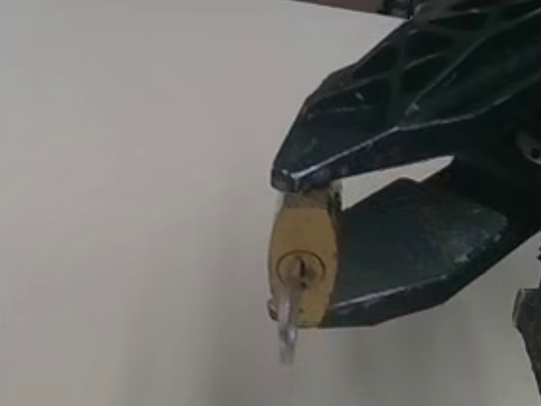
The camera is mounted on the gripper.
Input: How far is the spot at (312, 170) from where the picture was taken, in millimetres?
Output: 111
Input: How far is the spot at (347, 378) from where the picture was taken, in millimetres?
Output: 278
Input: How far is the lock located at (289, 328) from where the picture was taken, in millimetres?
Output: 121
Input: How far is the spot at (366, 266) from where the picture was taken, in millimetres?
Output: 143
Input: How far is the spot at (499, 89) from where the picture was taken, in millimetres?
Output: 133
